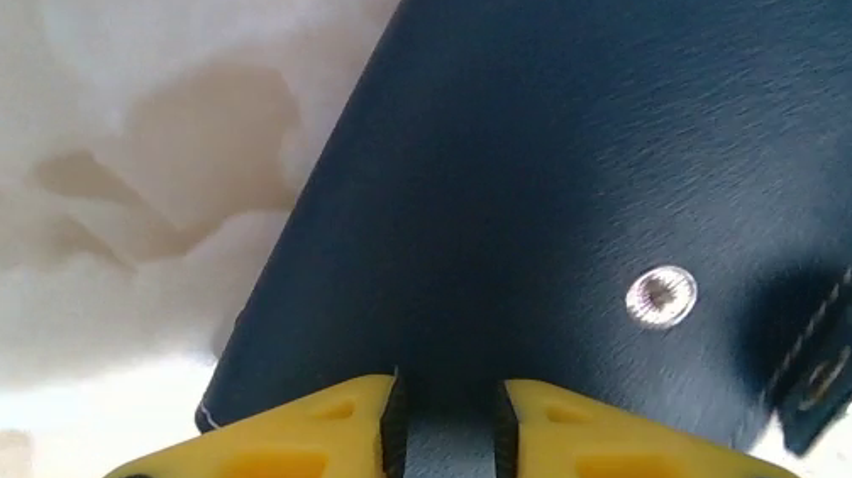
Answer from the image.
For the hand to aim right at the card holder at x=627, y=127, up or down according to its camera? Up.
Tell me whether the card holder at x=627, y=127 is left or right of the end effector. I'm going with right.
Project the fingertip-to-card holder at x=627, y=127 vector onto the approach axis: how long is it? Around 1.0 centimeters forward.
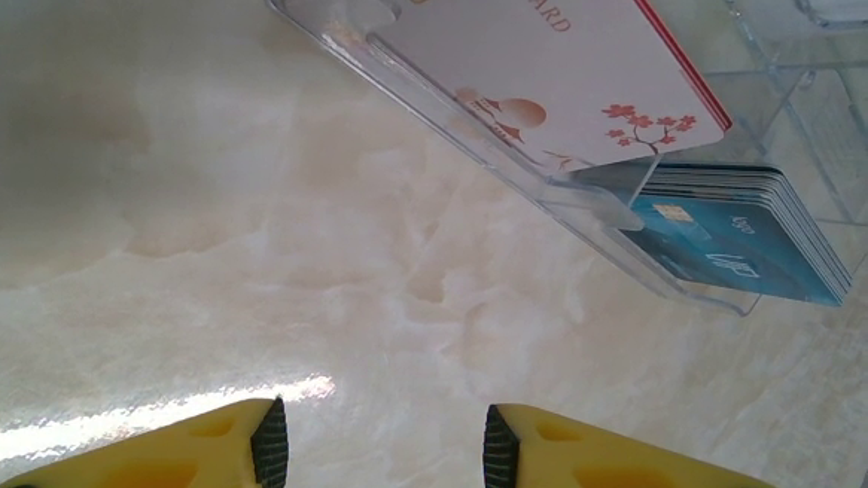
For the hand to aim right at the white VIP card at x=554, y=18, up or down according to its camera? Up.
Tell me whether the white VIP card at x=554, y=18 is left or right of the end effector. I'm going with right.
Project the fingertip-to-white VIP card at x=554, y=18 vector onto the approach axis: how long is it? Around 4.4 centimeters forward.
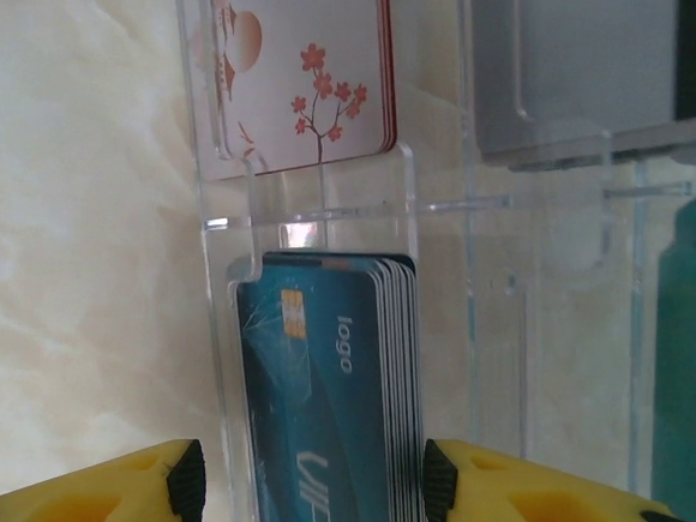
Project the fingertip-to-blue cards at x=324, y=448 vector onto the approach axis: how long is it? Around 1.0 centimeters forward.
